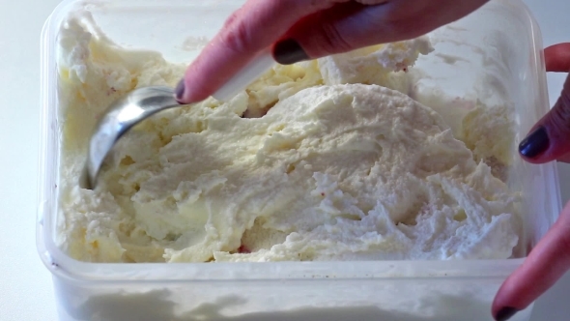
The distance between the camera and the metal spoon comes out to 375 mm.
